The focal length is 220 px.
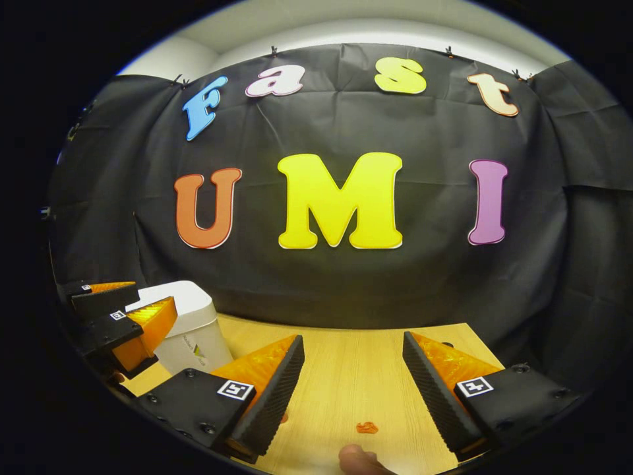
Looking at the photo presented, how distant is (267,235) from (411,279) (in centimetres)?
47.2

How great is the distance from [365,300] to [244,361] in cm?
58.9

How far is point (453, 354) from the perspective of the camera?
3.39 inches

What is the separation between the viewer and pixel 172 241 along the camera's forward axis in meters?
0.750

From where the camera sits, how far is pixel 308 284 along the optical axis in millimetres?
655

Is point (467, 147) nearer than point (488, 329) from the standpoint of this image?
Yes

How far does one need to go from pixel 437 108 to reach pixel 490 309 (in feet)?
2.750

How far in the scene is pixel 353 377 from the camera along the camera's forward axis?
445 mm

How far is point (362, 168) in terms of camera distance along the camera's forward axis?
566mm

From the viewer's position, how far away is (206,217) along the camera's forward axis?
27.54 inches

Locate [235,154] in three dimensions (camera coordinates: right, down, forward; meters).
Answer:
(-0.299, -0.332, 0.661)

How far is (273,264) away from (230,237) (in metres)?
0.188

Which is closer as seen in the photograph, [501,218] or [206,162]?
[501,218]

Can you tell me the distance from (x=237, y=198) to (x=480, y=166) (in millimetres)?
799

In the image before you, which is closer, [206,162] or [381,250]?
[381,250]

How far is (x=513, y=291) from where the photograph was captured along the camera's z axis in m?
0.490

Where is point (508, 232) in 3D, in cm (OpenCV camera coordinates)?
(61.9, -2.6, 47.6)

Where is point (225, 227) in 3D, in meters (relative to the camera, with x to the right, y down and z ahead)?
(-0.319, -0.041, 0.684)

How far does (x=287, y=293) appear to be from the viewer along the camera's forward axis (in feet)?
2.221

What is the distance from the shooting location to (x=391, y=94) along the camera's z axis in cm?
52.3

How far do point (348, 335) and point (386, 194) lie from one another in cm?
54.4
